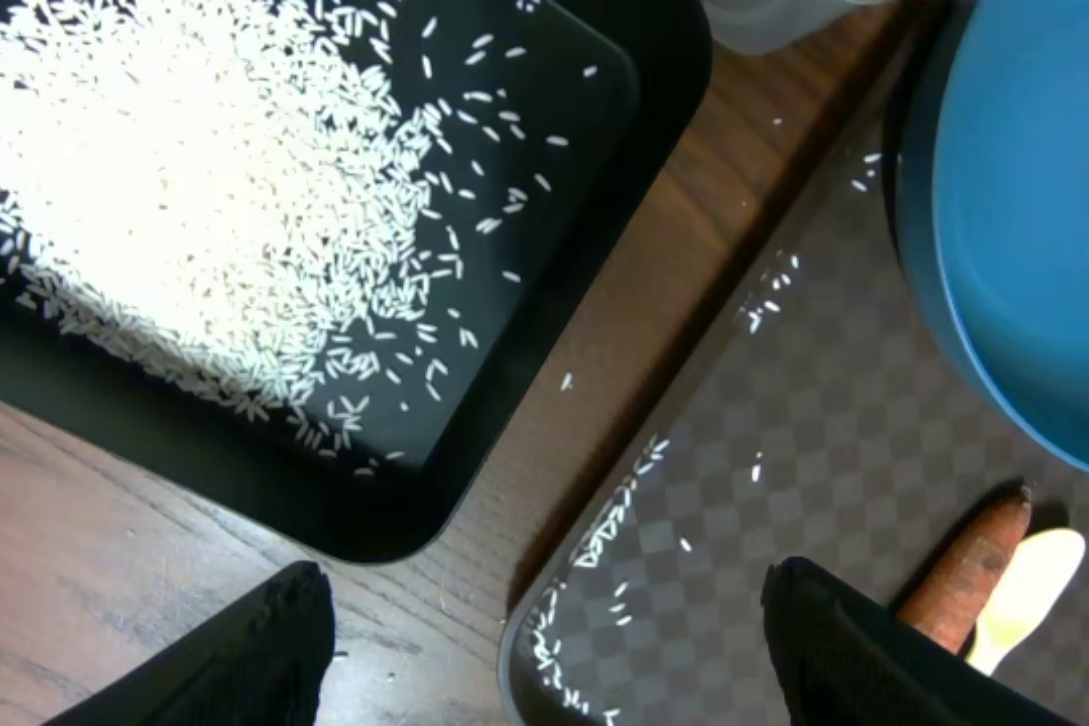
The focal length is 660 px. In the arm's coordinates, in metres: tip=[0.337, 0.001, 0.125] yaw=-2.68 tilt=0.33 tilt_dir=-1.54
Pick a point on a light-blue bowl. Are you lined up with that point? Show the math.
Light-blue bowl: at (1047, 279)
Spot straight below the gripper: (492, 424)
Error right in the picture ≈ 0.206 m
Error up in the picture ≈ 0.043 m
Picture right, in the arm's axes = (cos(yaw), sin(yaw)) = (cos(-2.68), sin(-2.68)) = (-0.895, -0.445)
Picture up, in the arm's axes = (-sin(yaw), cos(yaw)) = (0.445, -0.895)
Move = error right × picture right + error up × picture up = 0.206 × (-0.895, -0.445) + 0.043 × (0.445, -0.895) = (-0.165, -0.130) m
Target = tip + move = (0.337, 0.001) + (-0.165, -0.130) = (0.172, -0.129) m
Distance to move = √((-0.165)² + (-0.130)²) = 0.210 m
Lined up (within 0.02 m)? 0.210 ≥ 0.02, so no
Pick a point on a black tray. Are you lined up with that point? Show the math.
Black tray: at (366, 521)
Spot straight below the gripper: (492, 424)
Error right in the picture ≈ -0.039 m
Error up in the picture ≈ -0.036 m
Picture right, in the arm's axes = (cos(yaw), sin(yaw)) = (cos(-2.68), sin(-2.68)) = (-0.895, -0.445)
Picture up, in the arm's axes = (-sin(yaw), cos(yaw)) = (0.445, -0.895)
Move = error right × picture right + error up × picture up = -0.039 × (-0.895, -0.445) + (-0.036) × (0.445, -0.895) = (0.019, 0.050) m
Target = tip + move = (0.337, 0.001) + (0.019, 0.050) = (0.356, 0.051) m
Distance to move = √(0.019² + 0.050²) = 0.053 m
Lined up (within 0.02 m)? 0.053 ≥ 0.02, so no
